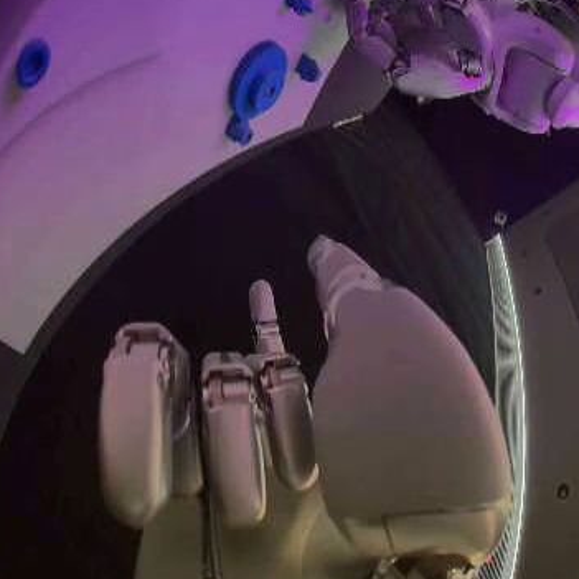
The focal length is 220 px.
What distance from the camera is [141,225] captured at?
0.182 m

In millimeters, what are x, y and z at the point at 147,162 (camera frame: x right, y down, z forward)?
(-107, -78, 143)

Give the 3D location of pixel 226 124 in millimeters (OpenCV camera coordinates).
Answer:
(-63, -127, 193)

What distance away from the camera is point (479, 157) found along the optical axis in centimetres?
167.9

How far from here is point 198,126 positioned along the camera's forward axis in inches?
6.47

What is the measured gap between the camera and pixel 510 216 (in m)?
1.617

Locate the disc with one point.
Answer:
(256, 80)

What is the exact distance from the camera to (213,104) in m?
0.159

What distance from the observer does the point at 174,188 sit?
0.194 metres

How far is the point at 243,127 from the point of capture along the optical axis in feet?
0.636

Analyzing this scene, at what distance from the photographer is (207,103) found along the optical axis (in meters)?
0.152
